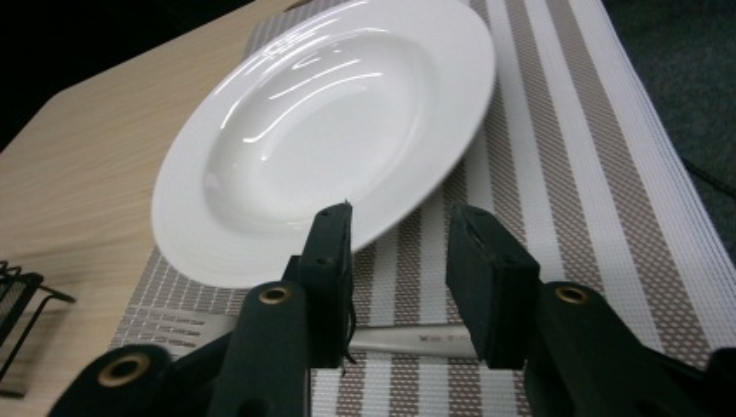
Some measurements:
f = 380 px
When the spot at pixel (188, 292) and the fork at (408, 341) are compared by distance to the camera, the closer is the fork at (408, 341).
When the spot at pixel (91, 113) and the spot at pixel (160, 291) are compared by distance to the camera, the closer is the spot at pixel (160, 291).
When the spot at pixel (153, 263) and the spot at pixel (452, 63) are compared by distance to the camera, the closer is the spot at pixel (452, 63).
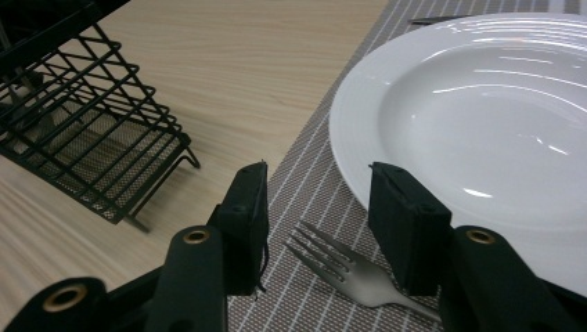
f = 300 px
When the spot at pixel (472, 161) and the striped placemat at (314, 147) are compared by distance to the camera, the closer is the spot at pixel (472, 161).
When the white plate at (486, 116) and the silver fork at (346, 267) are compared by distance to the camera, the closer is the silver fork.
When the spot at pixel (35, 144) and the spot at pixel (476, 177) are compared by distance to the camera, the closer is the spot at pixel (35, 144).
